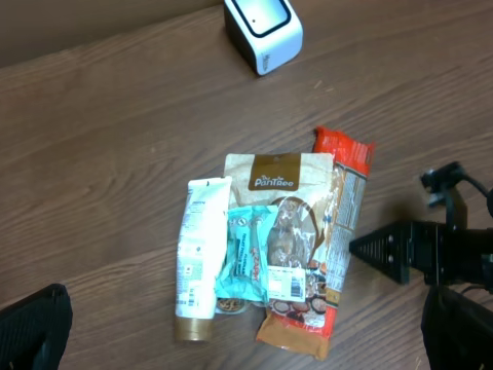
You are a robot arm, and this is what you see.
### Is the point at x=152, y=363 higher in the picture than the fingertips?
no

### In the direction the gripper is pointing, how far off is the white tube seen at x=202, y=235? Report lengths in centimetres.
30.2 centimetres

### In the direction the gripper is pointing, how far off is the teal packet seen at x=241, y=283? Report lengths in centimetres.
25.4 centimetres

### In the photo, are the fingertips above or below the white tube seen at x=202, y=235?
below

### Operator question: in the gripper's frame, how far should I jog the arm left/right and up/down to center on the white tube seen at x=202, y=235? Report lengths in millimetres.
left by 52 millimetres, down by 186 millimetres

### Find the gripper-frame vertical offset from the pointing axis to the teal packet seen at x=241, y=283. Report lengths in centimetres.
down by 22.4 centimetres

